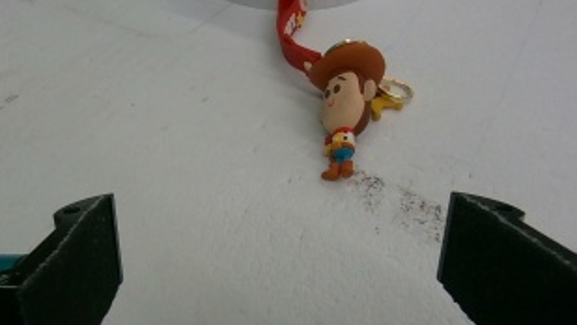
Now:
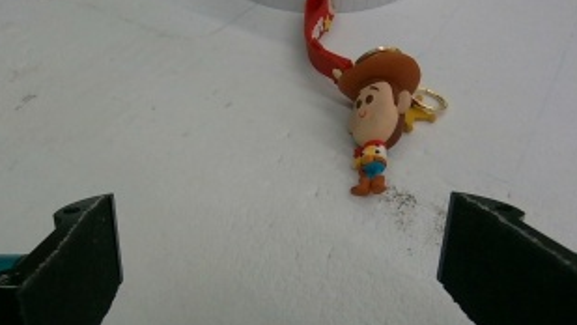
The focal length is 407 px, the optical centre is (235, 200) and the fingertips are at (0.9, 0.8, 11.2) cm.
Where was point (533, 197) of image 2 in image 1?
[492, 176]
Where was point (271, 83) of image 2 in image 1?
[246, 77]
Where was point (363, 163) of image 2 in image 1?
[332, 149]
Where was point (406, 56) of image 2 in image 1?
[371, 48]
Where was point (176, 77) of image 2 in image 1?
[154, 75]
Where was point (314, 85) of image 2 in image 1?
[287, 78]
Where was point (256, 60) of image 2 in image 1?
[232, 57]
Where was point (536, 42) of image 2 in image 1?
[498, 33]
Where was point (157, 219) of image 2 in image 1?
[137, 209]
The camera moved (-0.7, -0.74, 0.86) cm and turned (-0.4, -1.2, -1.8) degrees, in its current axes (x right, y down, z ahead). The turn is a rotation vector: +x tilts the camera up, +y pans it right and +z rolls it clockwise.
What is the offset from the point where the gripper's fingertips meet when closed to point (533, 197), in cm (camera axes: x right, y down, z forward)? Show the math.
In image 1: (492, 176)
Lens distortion: small
Corrected for the turn = (492, 176) rotated by (0.4, 1.2, 1.8) degrees = (505, 181)
Parallax in x = 505 − 533 = -28 px
Pixels from centre = 505 − 235 = 270 px
Depth = (focal length × move right − pixels from centre × move ahead) ÷ parallax = (407 × (-0.7) − 270 × 0.86) ÷ (-28) = (-284.9 − 232.2) ÷ (-28) = -517.1 ÷ (-28) = 18.5 cm
Right of the camera ≈ 13.7 cm
Down from the camera ≈ -0.2 cm
From the fingertips = (right, down, depth) − fingertips = (13.7, -0.2, 18.5) − (0.9, 0.8, 11.2) = (12.8, -1.0, 7.3) cm
Would the fingertips close on that exact spot? no
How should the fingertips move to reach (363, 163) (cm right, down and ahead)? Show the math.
In image 1: (332, 149)
Lens distortion: small
Corrected for the turn = (332, 149) rotated by (0.4, 1.2, 1.8) degrees = (343, 149)
Parallax in x = 343 − 363 = -20 px
Pixels from centre = 343 − 235 = 108 px
Depth = (focal length × move right − pixels from centre × move ahead) ÷ parallax = (407 × (-0.7) − 108 × 0.86) ÷ (-20) = (-284.9 − 92.88) ÷ (-20) = -377.78 ÷ (-20) = 18.9 cm
Right of the camera = (x − centre x) × depth ÷ focal length = (363 − 235) × 18.9 ÷ 407 = 5.9 cm
Down from the camera = (y − centre y) × depth ÷ focal length = (163 − 200) × 18.9 ÷ 407 = -1.7 cm
From the fingertips = (right, down, depth) − fingertips = (5.9, -1.7, 18.9) − (0.9, 0.8, 11.2) = (5.0, -2.5, 7.7) cm
Would the fingertips close on that exact spot? no
